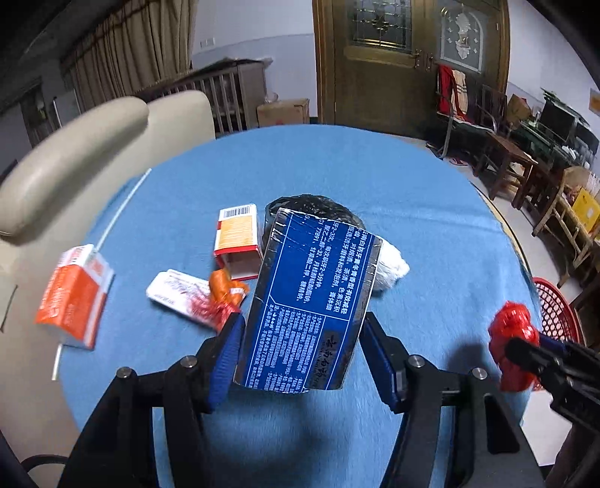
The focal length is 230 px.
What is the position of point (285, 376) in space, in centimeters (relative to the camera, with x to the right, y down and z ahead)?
(-0.7, 5.7, 9.9)

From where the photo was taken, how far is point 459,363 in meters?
0.172

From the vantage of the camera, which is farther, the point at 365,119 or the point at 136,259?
the point at 365,119

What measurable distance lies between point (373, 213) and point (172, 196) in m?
0.374

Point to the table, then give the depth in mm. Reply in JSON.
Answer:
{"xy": [431, 225], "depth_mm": 300}

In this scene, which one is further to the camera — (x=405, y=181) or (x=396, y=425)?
(x=405, y=181)

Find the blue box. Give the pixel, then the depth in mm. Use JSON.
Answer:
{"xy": [308, 300], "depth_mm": 101}

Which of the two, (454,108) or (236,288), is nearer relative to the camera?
(236,288)

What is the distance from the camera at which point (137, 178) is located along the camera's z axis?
476mm

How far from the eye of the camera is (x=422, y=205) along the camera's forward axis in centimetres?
33.2

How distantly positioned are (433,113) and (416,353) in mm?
2787

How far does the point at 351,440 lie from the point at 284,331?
13.4 cm

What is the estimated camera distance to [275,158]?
463 mm

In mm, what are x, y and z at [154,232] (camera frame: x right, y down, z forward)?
(-241, -40, 327)

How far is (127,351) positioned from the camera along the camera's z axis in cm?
19.5

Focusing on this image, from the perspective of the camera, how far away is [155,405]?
58 millimetres

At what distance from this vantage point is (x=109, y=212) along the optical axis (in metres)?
0.389

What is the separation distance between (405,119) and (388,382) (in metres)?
2.816

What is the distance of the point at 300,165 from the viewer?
431 mm
